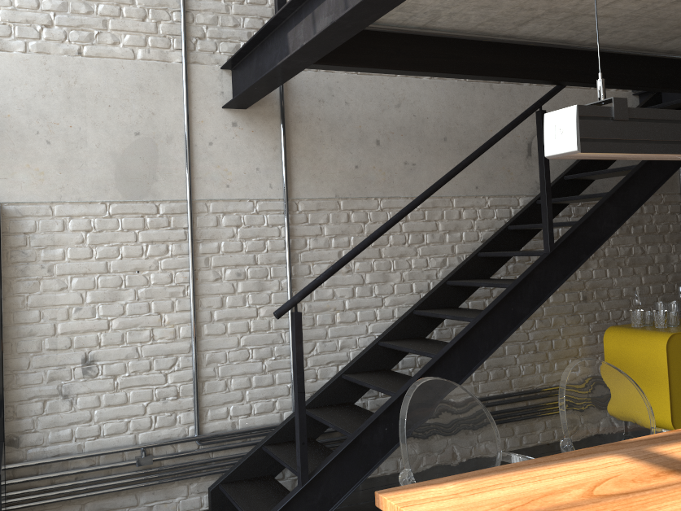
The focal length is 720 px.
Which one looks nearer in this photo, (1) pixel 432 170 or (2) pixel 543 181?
(2) pixel 543 181

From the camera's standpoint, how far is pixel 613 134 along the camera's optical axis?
1.77 m

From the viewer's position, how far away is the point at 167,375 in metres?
4.03

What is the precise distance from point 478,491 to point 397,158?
9.43 feet

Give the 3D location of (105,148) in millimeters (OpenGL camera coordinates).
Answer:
(-1270, 579, -3882)

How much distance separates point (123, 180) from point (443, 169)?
2045mm

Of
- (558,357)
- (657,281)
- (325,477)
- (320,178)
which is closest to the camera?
(325,477)

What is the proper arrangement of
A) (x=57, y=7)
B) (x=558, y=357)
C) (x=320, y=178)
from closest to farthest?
(x=57, y=7) → (x=320, y=178) → (x=558, y=357)

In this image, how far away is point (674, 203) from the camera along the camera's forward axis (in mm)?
5596

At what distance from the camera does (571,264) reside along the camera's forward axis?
4.00m

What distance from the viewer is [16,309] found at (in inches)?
146

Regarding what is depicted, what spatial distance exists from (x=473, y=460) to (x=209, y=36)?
9.24 feet

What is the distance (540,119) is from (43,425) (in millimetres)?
3079

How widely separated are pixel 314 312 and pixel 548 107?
7.50 ft

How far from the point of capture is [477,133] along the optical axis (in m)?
4.85

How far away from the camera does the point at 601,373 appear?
281 cm

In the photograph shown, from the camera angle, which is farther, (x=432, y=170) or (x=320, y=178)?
(x=432, y=170)

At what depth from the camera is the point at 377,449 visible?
3509mm

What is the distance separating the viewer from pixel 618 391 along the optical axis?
109 inches

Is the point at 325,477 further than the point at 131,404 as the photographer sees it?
No

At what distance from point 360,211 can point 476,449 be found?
7.30ft

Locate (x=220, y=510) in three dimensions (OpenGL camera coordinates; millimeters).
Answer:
(-630, -1341, -3909)

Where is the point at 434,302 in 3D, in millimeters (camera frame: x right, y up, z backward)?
(575, -285, -4442)
